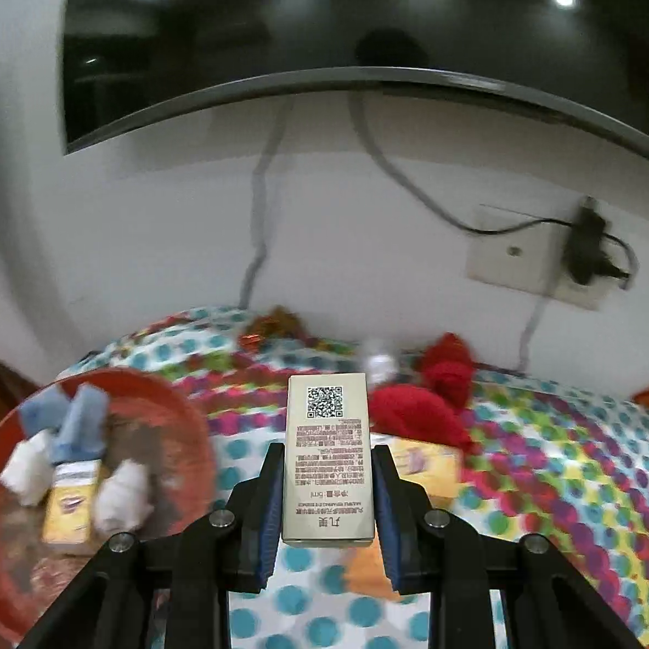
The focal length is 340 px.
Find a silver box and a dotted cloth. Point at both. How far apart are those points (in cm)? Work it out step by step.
Silver box: at (328, 463), depth ≈ 10.6 cm
Dotted cloth: at (341, 627), depth ≈ 18.6 cm
Gap in the image plane ≈ 15.1 cm
Depth gap = 18.6 - 10.6 = 8.0 cm
Total distance = √(gap in the image plane² + depth gap²) = √(15.1² + 8.0²) = 17.1 cm
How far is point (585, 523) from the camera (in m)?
0.23
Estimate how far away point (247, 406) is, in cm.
35.5
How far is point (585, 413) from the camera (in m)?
0.34
